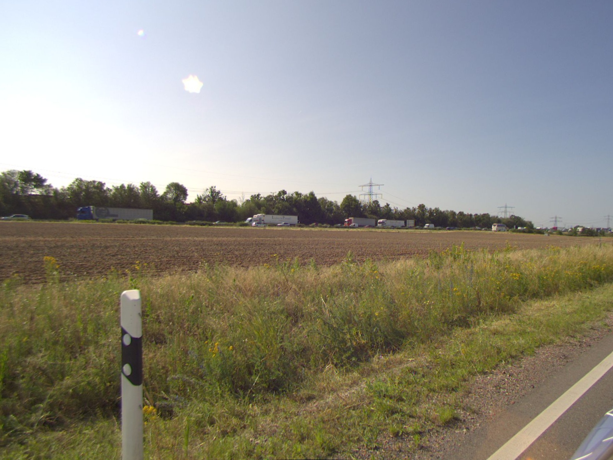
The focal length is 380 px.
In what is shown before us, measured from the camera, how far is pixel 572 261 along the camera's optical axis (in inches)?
511

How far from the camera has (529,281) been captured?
900 centimetres

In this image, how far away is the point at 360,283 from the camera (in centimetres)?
729

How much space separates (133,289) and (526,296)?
8086 mm

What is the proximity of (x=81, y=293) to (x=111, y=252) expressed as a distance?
869 centimetres

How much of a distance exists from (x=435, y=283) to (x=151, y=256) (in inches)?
347

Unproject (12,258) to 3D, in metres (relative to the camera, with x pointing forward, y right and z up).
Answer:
(10.75, -8.20, -0.75)

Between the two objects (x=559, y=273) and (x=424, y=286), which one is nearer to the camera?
(x=424, y=286)

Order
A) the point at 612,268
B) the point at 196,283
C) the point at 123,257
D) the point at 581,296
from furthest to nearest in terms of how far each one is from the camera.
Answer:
the point at 612,268 → the point at 123,257 → the point at 581,296 → the point at 196,283

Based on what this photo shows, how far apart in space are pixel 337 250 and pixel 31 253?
11.3 metres

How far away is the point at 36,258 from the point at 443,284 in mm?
10759

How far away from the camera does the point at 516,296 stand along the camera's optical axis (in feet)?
27.4

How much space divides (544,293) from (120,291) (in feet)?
30.0

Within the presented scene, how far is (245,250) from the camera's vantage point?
15713 millimetres

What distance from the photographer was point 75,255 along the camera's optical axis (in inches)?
459

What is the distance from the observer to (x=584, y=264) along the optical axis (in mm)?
12842

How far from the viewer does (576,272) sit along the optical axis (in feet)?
37.6

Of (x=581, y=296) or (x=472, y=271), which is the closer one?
(x=472, y=271)

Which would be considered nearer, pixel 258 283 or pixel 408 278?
pixel 258 283

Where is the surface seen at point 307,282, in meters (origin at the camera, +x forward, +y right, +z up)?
(6.94, 0.03, -0.92)

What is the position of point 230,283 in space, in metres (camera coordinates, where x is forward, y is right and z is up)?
(6.29, -1.26, -0.84)

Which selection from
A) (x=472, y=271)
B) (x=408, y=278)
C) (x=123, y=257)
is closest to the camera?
(x=408, y=278)

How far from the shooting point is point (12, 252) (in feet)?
39.0
